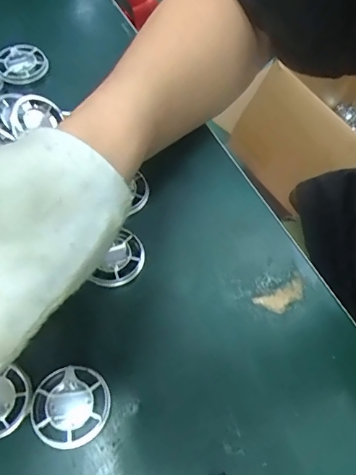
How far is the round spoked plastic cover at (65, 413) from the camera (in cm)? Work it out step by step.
Opposite edges: (70, 365), (70, 449)
True size ≈ 4.4 cm
Apparent size = 449 − 365 = 84 px
Focal length ≈ 430 px
Distance from the camera = focal length × true size / apparent size = 430 × 4.4 / 84 = 22.5 cm
